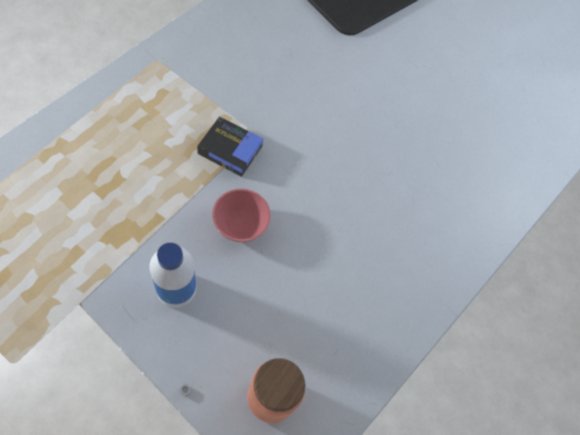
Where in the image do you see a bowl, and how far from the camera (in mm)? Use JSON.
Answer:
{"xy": [241, 215], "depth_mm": 809}

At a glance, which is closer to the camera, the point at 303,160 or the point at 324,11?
the point at 303,160

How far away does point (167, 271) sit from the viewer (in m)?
0.65

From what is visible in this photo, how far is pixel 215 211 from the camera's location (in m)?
0.78

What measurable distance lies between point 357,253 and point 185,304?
253 mm

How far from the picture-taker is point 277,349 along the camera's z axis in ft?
2.41

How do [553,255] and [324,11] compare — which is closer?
[324,11]

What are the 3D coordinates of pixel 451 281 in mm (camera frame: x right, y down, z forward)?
(226, 90, 808)

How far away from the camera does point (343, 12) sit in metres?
1.00

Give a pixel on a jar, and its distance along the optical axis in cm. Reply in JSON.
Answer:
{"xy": [276, 390], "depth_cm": 61.1}

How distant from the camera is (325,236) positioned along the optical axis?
81.5 cm

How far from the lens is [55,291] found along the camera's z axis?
731mm

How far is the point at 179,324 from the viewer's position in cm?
73.4

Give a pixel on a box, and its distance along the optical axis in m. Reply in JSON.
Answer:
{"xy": [230, 146], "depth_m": 0.834}

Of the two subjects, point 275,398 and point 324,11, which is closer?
point 275,398

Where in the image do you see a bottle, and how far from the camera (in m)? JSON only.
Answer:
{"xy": [173, 275], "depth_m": 0.658}

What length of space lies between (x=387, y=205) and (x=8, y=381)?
1.21 m

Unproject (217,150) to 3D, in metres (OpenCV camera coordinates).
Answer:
(-0.107, -0.099, 0.829)

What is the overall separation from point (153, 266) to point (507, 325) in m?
1.37

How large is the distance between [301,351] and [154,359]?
0.621 ft

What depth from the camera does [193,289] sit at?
2.388 feet
